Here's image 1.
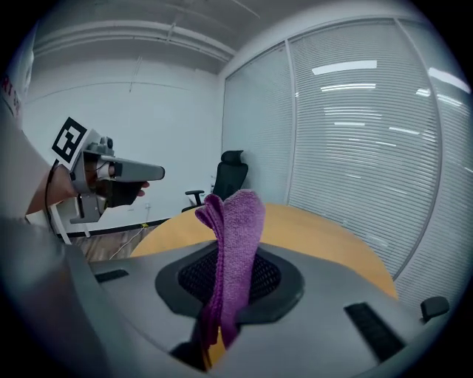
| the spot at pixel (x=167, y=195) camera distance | 1.6 metres |
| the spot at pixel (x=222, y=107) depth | 1.6 metres |
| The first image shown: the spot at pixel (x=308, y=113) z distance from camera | 0.7 metres |
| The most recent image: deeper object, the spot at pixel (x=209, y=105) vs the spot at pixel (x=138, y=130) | the spot at pixel (x=209, y=105) |
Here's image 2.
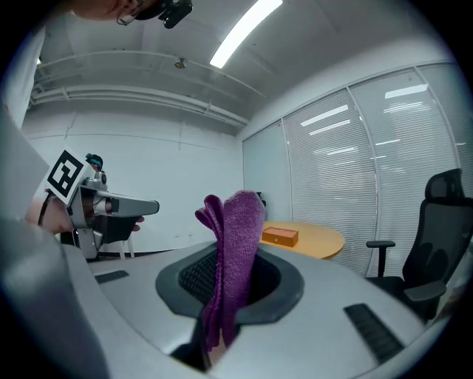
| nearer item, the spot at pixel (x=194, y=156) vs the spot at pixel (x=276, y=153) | the spot at pixel (x=276, y=153) |
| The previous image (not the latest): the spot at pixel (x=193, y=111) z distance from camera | 1.5 metres |
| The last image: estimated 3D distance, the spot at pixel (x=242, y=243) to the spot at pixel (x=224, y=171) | 2.6 metres |
